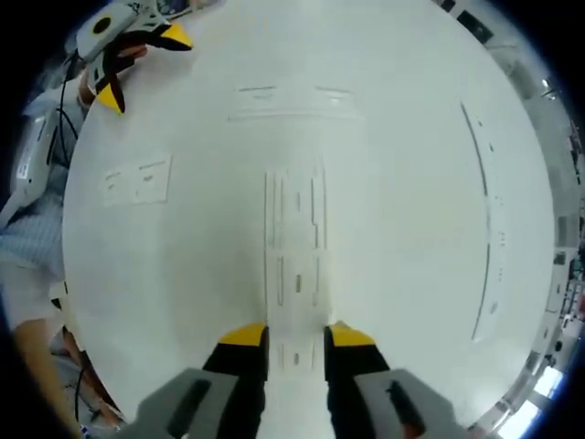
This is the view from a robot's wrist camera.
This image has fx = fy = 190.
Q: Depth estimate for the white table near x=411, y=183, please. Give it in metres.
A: 0.133 metres.
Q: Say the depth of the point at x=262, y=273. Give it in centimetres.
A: 13.1 centimetres.
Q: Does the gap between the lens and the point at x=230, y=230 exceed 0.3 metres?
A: No.
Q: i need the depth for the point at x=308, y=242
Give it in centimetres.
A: 12.8 centimetres.
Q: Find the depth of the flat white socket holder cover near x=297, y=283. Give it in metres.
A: 0.116 metres.
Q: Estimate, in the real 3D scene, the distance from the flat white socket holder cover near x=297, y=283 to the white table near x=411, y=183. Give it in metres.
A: 0.120 metres.
